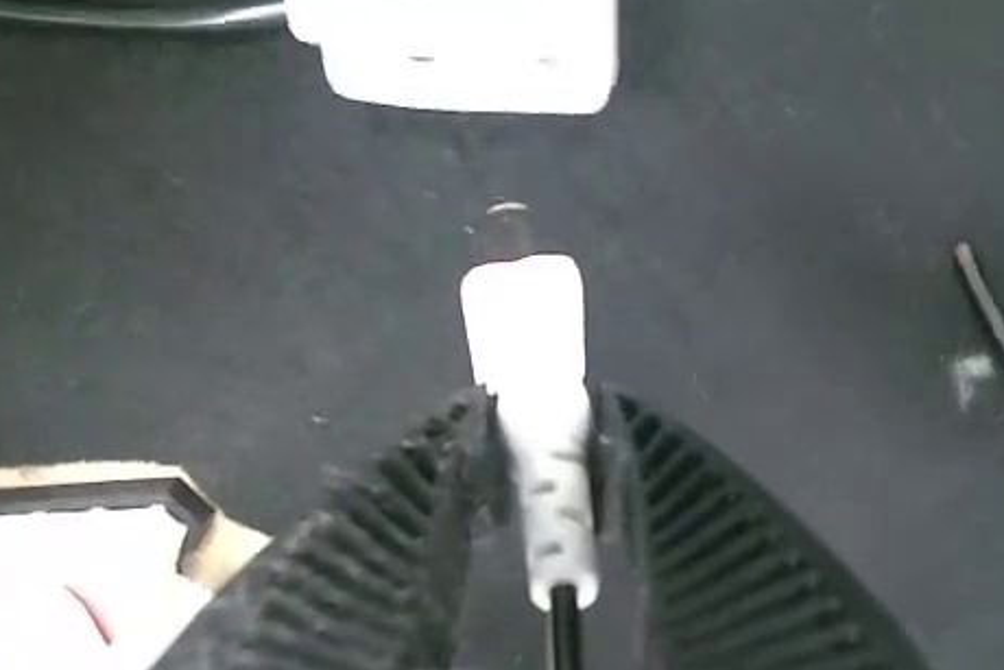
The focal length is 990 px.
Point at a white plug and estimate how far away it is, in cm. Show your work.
Position in the image: (431, 9)
Edges: (287, 13), (616, 13)
Span in pixels = 616 - 287 = 329 px
Real span ≈ 6.0 cm
Distance = focal length · real span / span in pixels = 990 · 6.0 / 329 = 18.1 cm
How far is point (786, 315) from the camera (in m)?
0.211
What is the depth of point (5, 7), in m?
0.188
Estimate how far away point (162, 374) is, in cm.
22.6
